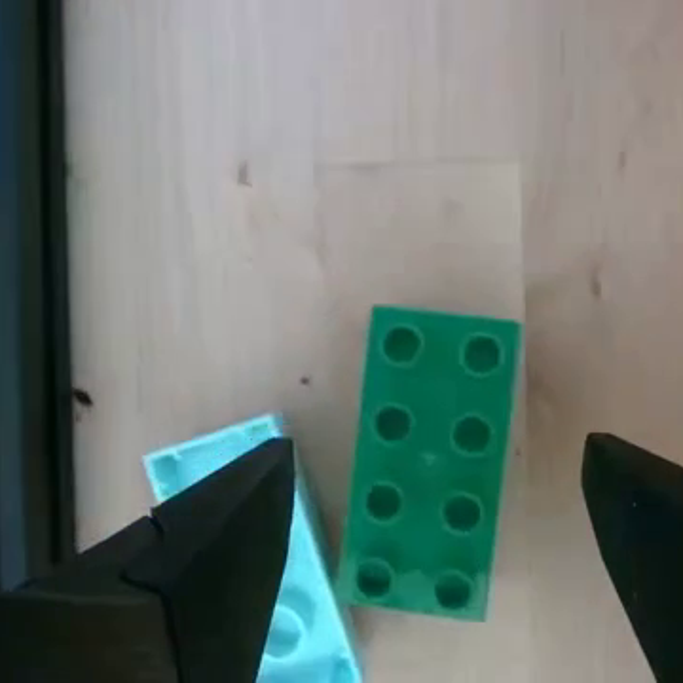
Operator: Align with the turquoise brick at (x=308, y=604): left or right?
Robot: Hmm, left.
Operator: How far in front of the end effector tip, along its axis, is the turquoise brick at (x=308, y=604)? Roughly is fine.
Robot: Something like 1 centimetre.
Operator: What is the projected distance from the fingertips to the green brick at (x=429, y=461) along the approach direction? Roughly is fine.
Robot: 1 centimetre or so.
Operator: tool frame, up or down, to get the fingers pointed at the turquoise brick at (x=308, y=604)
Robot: It's down in the gripper's frame.
